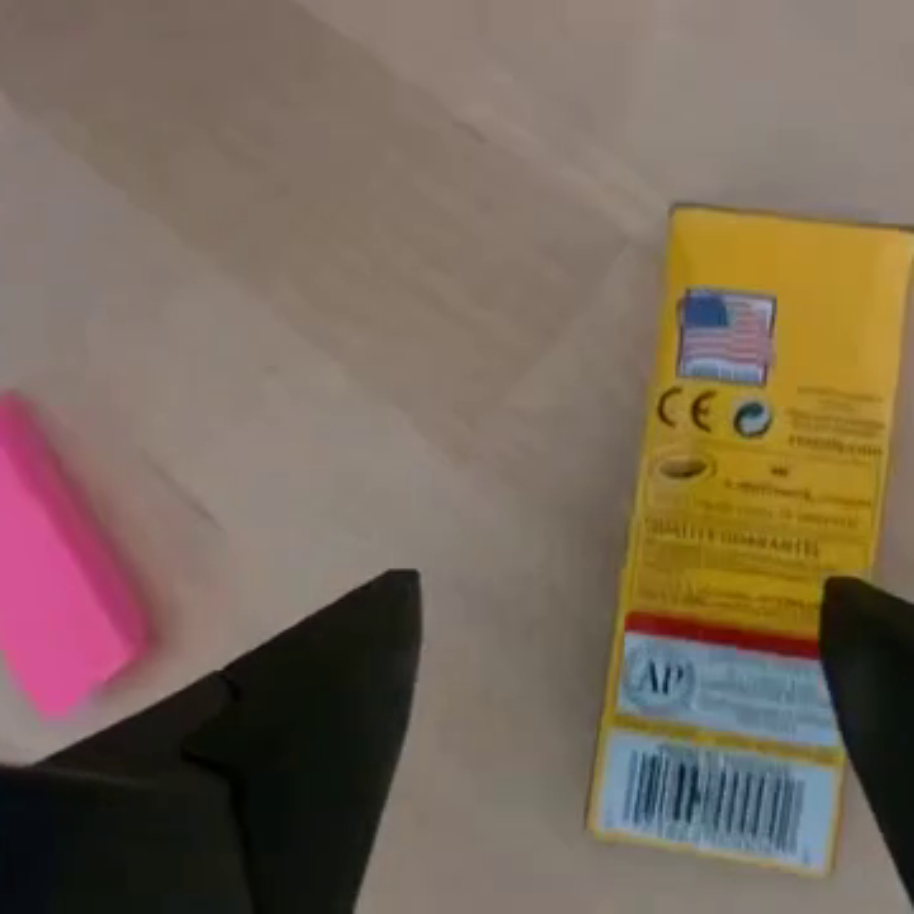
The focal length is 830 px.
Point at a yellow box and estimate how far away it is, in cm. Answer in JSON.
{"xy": [755, 519], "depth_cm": 12.3}
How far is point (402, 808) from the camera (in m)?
0.140
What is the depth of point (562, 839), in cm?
13.6
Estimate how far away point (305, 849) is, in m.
0.070
